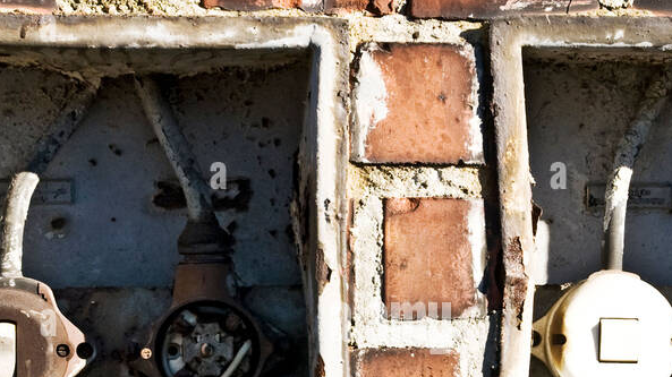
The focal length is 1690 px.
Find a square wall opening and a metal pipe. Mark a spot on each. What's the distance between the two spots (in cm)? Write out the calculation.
Square wall opening: at (104, 260), depth ≈ 104.7 cm
Metal pipe: at (629, 164), depth ≈ 103.4 cm
Gap in the image plane ≈ 32.7 cm
Depth gap = 104.7 - 103.4 = 1.3 cm
Total distance = √(gap in the image plane² + depth gap²) = √(32.7² + 1.3²) = 32.7 cm
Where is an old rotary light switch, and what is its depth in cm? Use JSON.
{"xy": [610, 340], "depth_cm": 100.2}
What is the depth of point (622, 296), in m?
1.008
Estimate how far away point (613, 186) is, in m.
1.032
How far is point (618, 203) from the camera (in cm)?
102.9
